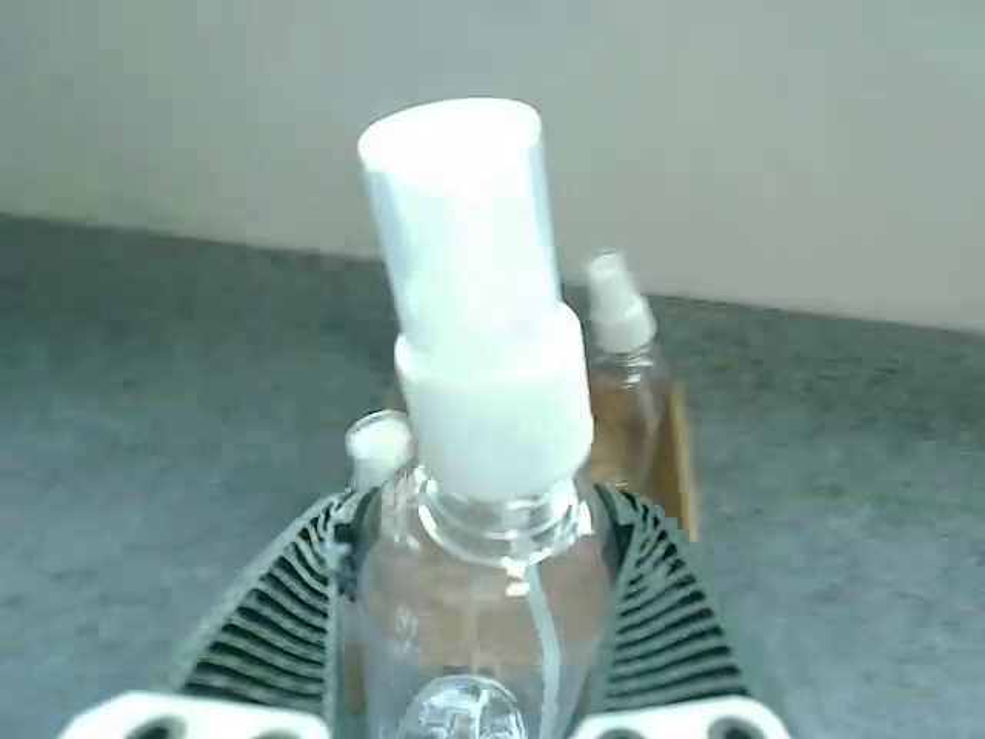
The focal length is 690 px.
Input: I want to know how far the bottle at (484, 604) is from the camera. Reply in plain English.
Output: From the viewpoint of this photo, the bottle at (484, 604) is 10.0 centimeters away.
Input: I want to know how far the white cap at (624, 324) is from the camera. Reply in plain English.
Output: From the viewpoint of this photo, the white cap at (624, 324) is 28.6 centimeters away.
Input: Would you mind estimating how wide the white cap at (624, 324) is? Reply in plain English.
Output: A grasp on the white cap at (624, 324) requires a jaw opening of about 2.1 centimeters.
Input: longest dimension the white cap at (624, 324)
Reply in plain English.
Output: In real life, the white cap at (624, 324) is about 4.4 centimeters long.
